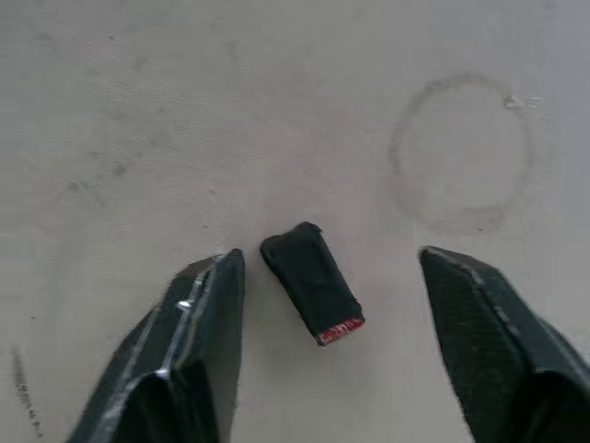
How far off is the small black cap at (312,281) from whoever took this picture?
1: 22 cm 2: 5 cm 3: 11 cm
3
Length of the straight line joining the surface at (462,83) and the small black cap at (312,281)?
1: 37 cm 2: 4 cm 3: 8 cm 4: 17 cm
3
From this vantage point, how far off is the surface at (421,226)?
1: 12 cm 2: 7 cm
1
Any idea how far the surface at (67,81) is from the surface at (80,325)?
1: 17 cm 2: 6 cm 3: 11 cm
2
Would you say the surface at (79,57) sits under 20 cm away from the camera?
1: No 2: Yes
2
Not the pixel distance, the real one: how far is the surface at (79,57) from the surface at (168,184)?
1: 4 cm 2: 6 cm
1
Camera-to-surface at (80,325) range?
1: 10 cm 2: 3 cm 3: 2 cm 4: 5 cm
1
